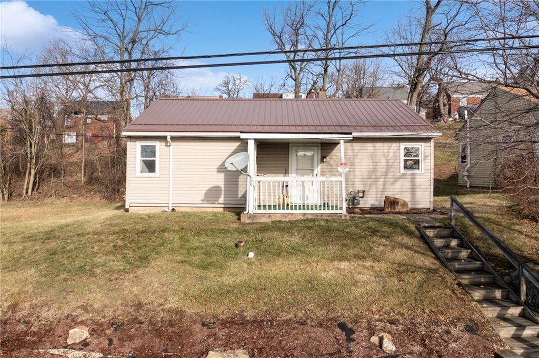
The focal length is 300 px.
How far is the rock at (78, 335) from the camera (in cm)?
425.0
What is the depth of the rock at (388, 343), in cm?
402.7
